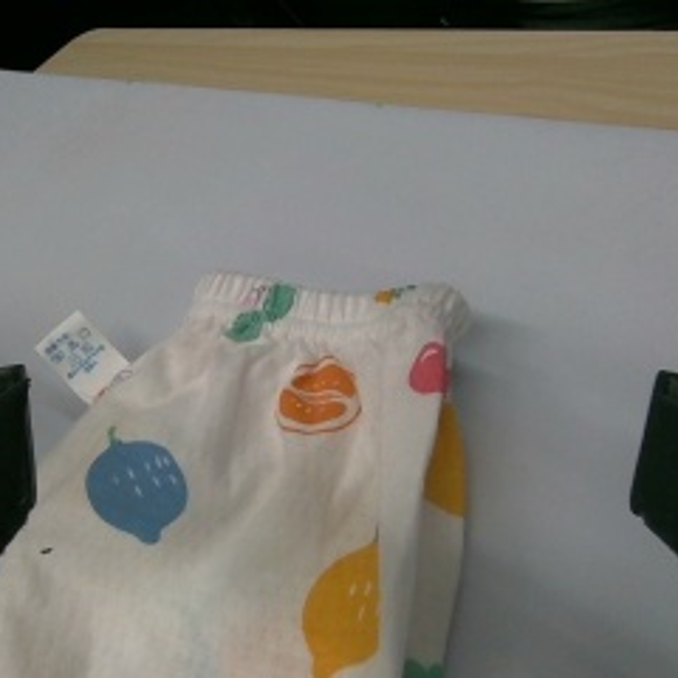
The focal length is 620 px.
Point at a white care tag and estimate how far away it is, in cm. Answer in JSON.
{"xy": [88, 363], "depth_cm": 22.2}
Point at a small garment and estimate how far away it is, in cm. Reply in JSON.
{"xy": [235, 546], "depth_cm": 17.4}
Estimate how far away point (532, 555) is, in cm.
15.0
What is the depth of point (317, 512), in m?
0.170
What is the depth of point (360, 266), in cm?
23.2
